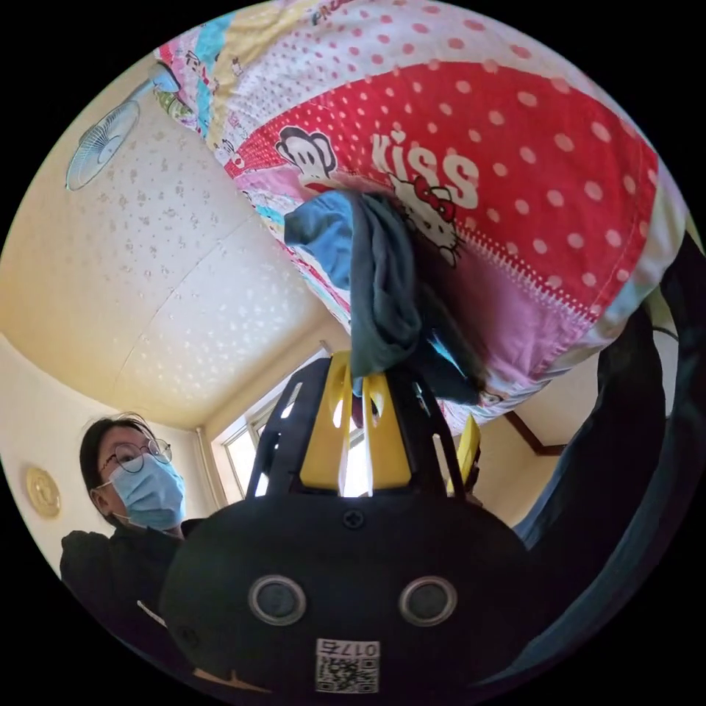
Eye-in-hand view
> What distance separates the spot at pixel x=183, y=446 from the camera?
Its depth is about 177.2 centimetres.
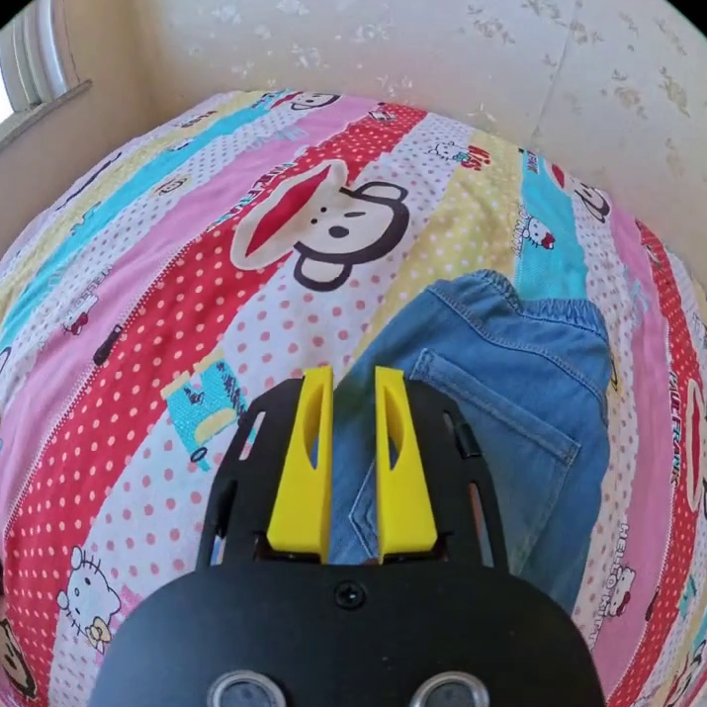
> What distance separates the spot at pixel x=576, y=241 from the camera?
Its depth is about 28.0 centimetres.
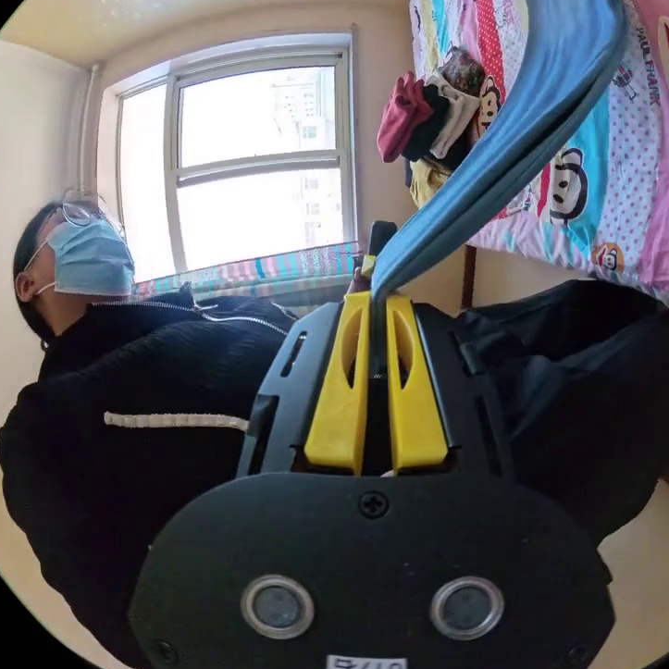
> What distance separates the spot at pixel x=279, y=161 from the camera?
Its depth is about 134.3 centimetres.
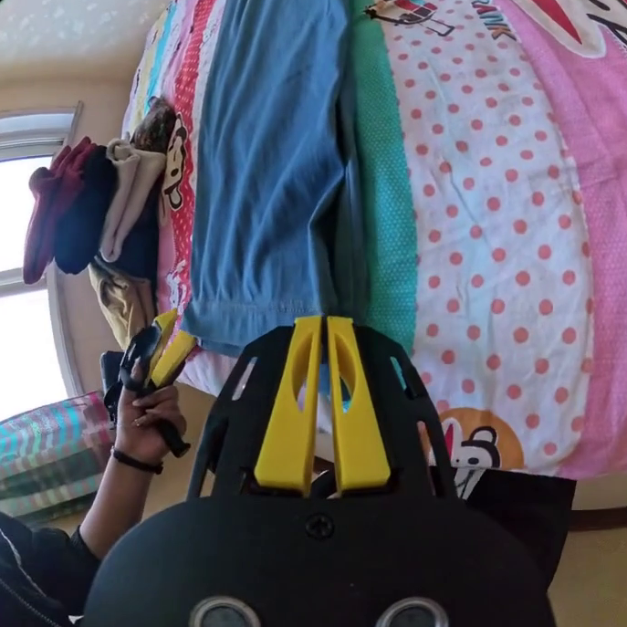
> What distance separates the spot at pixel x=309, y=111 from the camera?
Its depth is about 16.5 centimetres.
